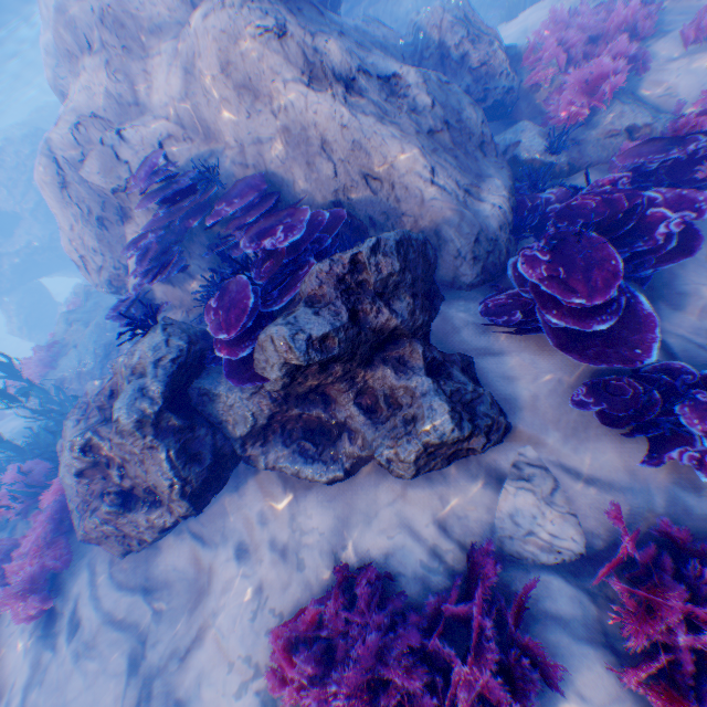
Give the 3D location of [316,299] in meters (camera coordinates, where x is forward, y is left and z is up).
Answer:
(3.44, 0.36, 0.52)

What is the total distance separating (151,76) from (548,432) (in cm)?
866

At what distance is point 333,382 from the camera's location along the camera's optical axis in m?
3.99

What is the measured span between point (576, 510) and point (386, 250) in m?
3.07

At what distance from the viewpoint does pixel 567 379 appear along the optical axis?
12.7 feet

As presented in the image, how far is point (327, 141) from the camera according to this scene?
488 centimetres

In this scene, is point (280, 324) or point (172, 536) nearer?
point (280, 324)

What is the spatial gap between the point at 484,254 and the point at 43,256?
26.3 metres

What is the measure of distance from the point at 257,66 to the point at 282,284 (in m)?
3.33

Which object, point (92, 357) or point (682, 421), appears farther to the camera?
point (92, 357)

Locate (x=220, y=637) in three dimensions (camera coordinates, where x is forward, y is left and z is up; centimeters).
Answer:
(421, 158, -339)

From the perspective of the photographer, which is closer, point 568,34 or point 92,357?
point 568,34

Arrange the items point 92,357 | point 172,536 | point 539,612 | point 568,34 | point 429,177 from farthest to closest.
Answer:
point 92,357 → point 568,34 → point 172,536 → point 429,177 → point 539,612

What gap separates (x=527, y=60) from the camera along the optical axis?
7.39 meters

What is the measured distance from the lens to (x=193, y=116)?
5941mm

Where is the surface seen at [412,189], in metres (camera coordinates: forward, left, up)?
(4.77, -0.80, 2.21)

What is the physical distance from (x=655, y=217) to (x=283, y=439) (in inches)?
196

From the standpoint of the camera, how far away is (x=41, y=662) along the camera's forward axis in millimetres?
4965

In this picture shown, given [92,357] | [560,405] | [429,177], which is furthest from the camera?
[92,357]

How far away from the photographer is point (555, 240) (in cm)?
365

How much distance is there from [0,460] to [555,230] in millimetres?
16707

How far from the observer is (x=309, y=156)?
199 inches

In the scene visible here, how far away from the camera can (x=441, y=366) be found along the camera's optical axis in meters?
3.86
